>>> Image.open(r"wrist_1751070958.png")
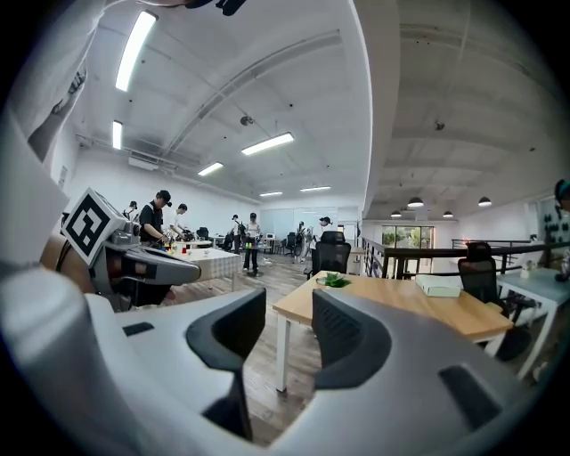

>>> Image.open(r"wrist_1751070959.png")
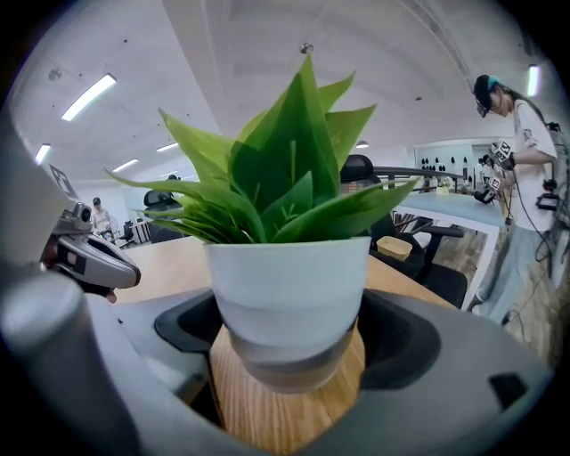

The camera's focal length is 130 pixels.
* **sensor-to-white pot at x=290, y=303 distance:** 0.04 metres
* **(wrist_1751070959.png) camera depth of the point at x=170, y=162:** 3.73 metres
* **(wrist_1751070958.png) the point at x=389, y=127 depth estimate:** 0.91 metres
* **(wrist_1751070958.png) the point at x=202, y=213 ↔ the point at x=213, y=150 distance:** 2.65 metres
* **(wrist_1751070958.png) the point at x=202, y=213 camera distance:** 5.03 metres
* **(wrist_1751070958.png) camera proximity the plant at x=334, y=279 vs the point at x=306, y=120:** the plant at x=334, y=279
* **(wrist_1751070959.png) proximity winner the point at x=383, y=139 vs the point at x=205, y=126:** the point at x=205, y=126
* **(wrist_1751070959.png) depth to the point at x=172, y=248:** 0.44 metres
